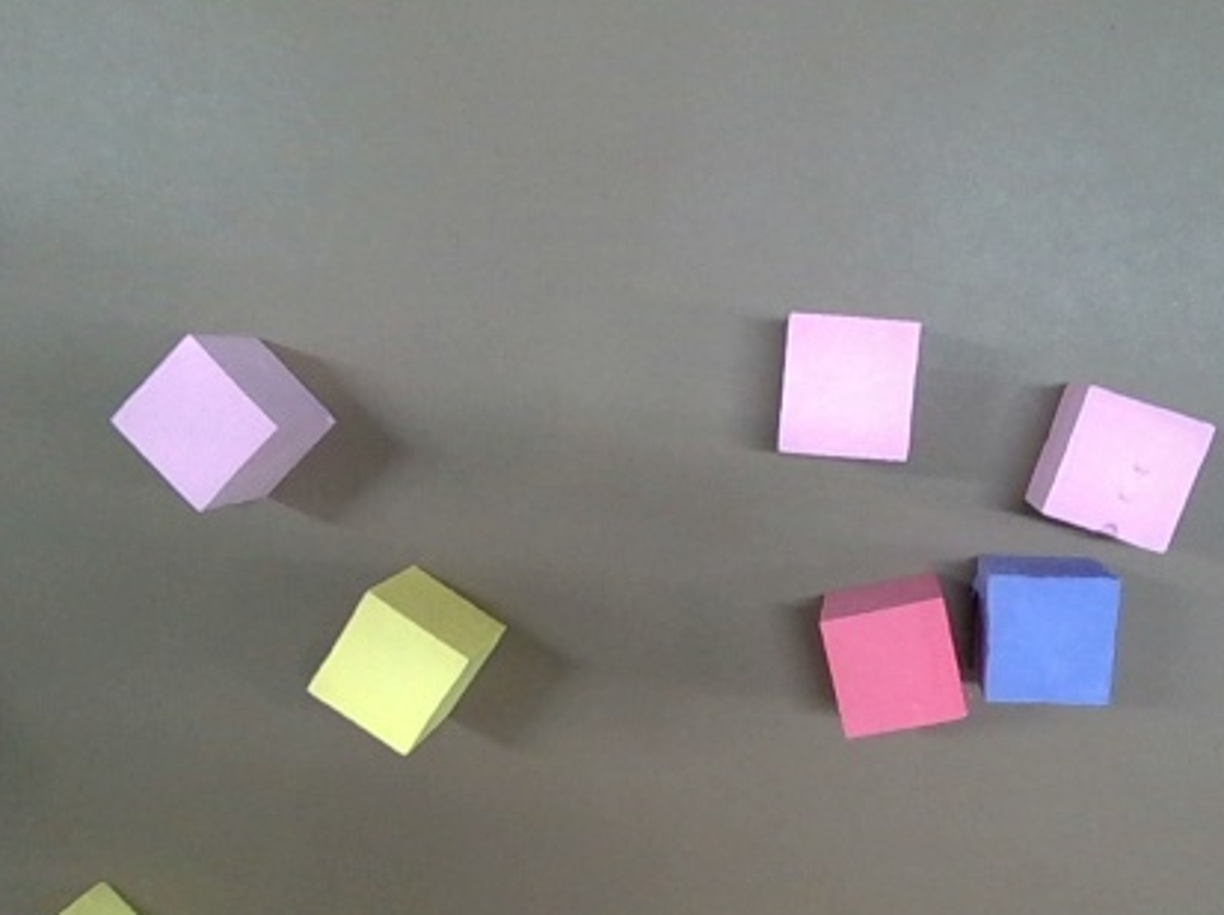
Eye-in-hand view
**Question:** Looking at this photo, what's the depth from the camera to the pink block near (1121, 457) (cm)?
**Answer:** 51.4 cm

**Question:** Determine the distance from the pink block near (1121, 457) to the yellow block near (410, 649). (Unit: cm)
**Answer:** 34.6 cm

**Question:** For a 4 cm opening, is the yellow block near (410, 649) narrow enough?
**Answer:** No

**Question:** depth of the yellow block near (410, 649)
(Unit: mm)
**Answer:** 555 mm

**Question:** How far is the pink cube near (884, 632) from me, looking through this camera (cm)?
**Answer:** 53.8 cm

